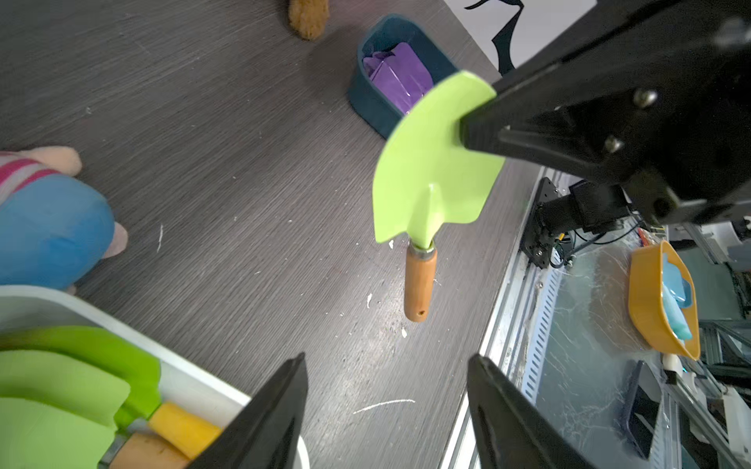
Query: From the gripper's fingertips, what is the position of the shovel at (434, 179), in m? Axes: x right, y down, z forward.
Result: (0.026, -0.072, 0.037)
